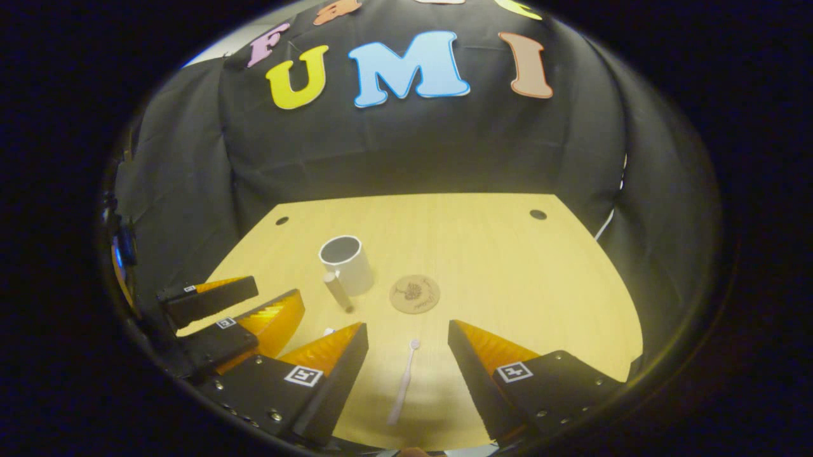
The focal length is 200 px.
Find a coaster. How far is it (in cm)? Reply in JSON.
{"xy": [416, 291], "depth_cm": 35.2}
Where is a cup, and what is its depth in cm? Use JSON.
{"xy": [357, 270], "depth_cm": 32.5}
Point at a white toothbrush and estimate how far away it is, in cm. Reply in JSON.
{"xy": [416, 341], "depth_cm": 26.7}
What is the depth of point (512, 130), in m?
0.482
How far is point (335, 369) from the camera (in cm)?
7.5
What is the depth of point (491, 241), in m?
0.459
